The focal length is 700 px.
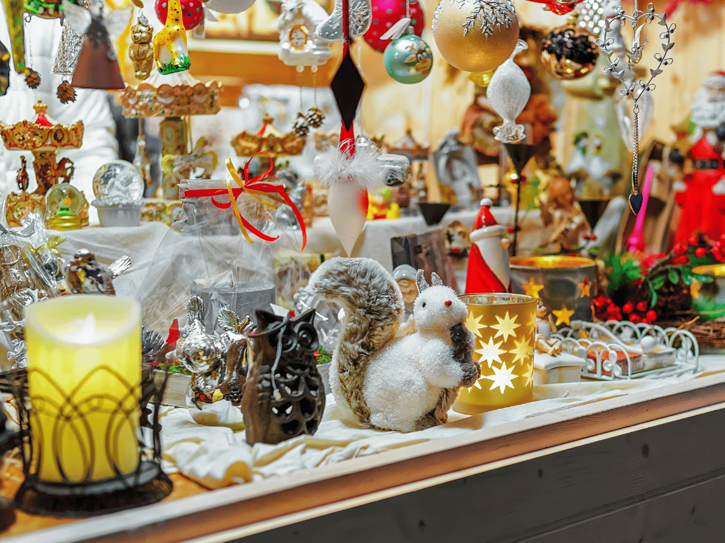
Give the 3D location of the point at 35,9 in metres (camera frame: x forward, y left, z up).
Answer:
(1.03, 0.48, 0.39)

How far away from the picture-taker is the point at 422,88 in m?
2.67

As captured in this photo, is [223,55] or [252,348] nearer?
[252,348]

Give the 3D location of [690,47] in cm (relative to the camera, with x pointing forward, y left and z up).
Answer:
(242, -114, 78)

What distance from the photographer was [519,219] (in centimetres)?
203

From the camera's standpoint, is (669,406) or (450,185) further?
(450,185)

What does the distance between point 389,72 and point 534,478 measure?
746 millimetres

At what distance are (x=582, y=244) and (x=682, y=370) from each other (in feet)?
2.72

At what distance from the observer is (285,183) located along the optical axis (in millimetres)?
1699

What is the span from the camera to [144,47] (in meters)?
1.27

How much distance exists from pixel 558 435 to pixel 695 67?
2030mm

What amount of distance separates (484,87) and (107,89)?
1300mm

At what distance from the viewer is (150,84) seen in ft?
5.07

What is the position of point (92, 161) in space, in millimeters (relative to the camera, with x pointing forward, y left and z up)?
(1688, 652, 265)

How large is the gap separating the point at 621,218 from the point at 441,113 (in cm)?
79

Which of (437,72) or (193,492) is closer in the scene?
(193,492)

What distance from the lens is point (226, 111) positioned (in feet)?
8.92

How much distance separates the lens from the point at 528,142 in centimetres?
228

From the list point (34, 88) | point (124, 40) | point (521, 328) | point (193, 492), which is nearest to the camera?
point (193, 492)

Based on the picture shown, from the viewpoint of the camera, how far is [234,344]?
3.03ft

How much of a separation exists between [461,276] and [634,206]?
71cm

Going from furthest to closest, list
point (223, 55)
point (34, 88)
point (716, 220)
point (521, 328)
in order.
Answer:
point (223, 55), point (716, 220), point (34, 88), point (521, 328)

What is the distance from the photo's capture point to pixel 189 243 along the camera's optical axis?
111cm
